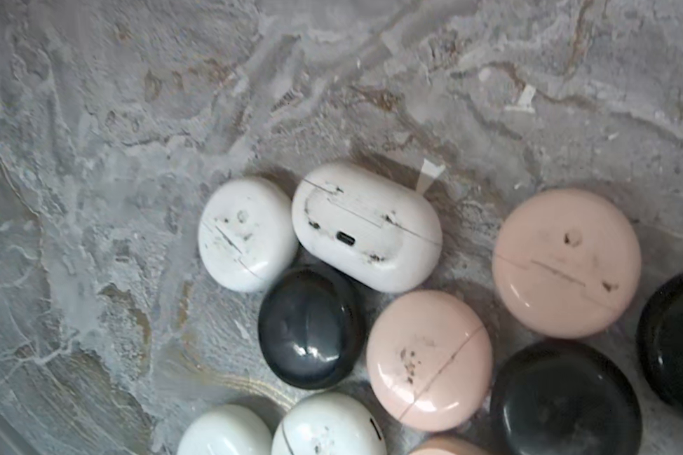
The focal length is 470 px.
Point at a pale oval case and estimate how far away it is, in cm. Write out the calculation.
Pixel: (367, 225)
Opposite edges: (296, 191), (437, 261)
Size in the image = √((437 − 296)² + (261 − 191)²) = 157 px
Actual size ≈ 6.5 cm
Depth = focal length × actual size / size in the image = 470 × 6.5 / 157 = 19.5 cm
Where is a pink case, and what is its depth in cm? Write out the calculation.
Pixel: (428, 356)
Opposite edges: (367, 361), (492, 361)
Size in the image = 492 − 367 = 125 px
Actual size ≈ 4.8 cm
Depth = focal length × actual size / size in the image = 470 × 4.8 / 125 = 18.0 cm
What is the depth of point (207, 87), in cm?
25.1
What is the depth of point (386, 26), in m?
0.215
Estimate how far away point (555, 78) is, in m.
0.186
